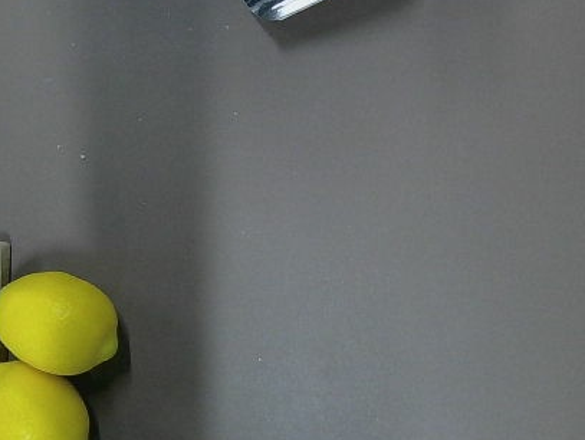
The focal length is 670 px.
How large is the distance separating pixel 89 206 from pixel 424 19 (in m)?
0.281

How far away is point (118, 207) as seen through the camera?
499 mm

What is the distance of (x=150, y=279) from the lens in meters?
0.500

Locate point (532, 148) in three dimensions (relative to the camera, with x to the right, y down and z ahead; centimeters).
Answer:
(16.9, -5.0, 47.0)

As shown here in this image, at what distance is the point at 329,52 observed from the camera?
0.478 meters

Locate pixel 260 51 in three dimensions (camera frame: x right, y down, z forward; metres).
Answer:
(-0.023, -0.123, 0.482)

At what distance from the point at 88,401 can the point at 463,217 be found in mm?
310

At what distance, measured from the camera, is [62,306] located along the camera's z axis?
1.480 feet

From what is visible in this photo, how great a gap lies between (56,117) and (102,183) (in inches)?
2.40

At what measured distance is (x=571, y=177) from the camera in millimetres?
468

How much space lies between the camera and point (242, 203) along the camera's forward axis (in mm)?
490

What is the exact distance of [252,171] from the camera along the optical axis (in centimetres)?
48.8

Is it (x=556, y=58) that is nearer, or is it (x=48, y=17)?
(x=556, y=58)

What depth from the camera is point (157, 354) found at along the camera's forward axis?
19.79 inches

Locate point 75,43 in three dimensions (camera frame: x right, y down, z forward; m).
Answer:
(-0.162, -0.132, 0.494)

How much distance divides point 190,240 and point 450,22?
24.5cm

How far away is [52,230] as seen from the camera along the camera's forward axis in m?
0.504

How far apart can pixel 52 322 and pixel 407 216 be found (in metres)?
0.254

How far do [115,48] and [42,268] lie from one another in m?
0.174

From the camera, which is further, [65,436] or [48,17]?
[48,17]

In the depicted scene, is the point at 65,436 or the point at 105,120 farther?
the point at 105,120
